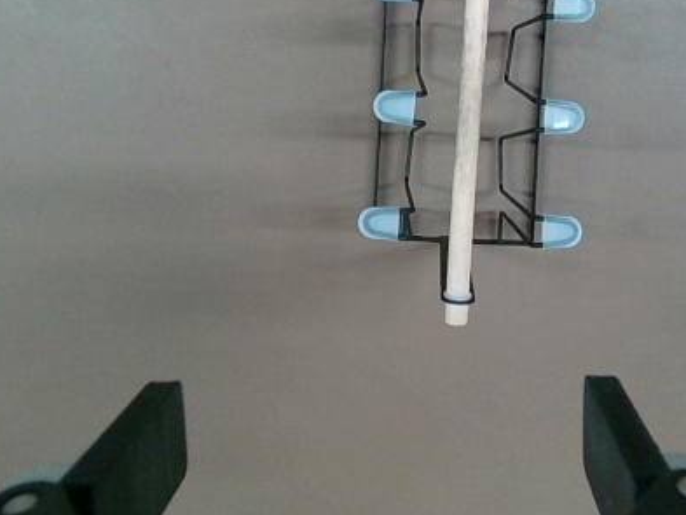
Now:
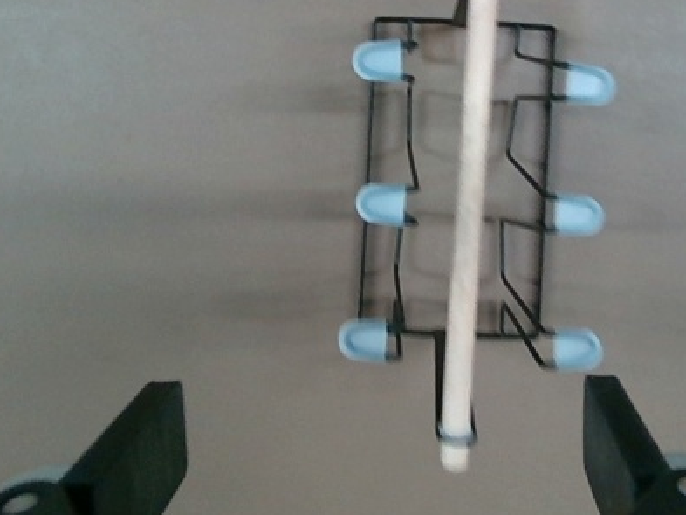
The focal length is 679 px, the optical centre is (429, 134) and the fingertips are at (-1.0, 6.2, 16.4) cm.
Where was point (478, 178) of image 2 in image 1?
[477, 80]
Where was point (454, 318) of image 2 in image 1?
[457, 200]
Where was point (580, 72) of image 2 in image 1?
out of view
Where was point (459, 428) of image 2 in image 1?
[461, 291]
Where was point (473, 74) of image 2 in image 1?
out of view
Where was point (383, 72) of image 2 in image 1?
out of view
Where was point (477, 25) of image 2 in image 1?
out of view
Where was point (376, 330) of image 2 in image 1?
[390, 214]
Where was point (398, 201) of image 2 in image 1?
[410, 104]
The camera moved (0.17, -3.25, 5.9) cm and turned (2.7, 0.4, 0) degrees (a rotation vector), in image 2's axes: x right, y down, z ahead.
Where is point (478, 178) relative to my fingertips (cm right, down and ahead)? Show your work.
In image 1: (477, 80)
Lens distortion: small
Without the rotation = (477, 80) rotated by (-2.7, -0.4, 0) degrees = (472, 112)
Shift in y = 112 - 178 = -66 px
Pixels from centre = 112 - 134 = -22 px
Depth = (focal length * move down - pixels from centre * move ahead) / shift = (679 * (-3.25) - (-22) * 5.9) / (-66) = (-2206.75 - (-129.8)) / (-66) = -2076.95 / (-66) = 31.5 cm
Right of the camera = (x - centre x) * depth / focal length = (478 - 429) * 31.5 / 679 = 2.3 cm
Down from the camera = (y - centre y) * depth / focal length = (178 - 134) * 31.5 / 679 = 2.0 cm
From the fingertips = (right, down, depth) - fingertips = (2.3, 2.0, 31.5) - (-1.0, 6.2, 16.4) = (3.3, -4.2, 15.1) cm
Would the fingertips close on that exact spot? no
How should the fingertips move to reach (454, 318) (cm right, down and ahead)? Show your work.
In image 1: (457, 200)
Lens distortion: small
Without the rotation = (457, 200) rotated by (-2.7, -0.4, 0) degrees = (452, 232)
Shift in y = 232 - 318 = -86 px
Pixels from centre = 232 - 134 = 98 px
Depth = (focal length * move down - pixels from centre * move ahead) / shift = (679 * (-3.25) - 98 * 5.9) / (-86) = (-2206.75 - 578.2) / (-86) = -2784.95 / (-86) = 32.4 cm
Right of the camera = (x - centre x) * depth / focal length = (454 - 429) * 32.4 / 679 = 1.2 cm
Down from the camera = (y - centre y) * depth / focal length = (318 - 134) * 32.4 / 679 = 8.8 cm
From the fingertips = (right, down, depth) - fingertips = (1.2, 8.8, 32.4) - (-1.0, 6.2, 16.4) = (2.2, 2.6, 16.0) cm
Would the fingertips close on that exact spot? no
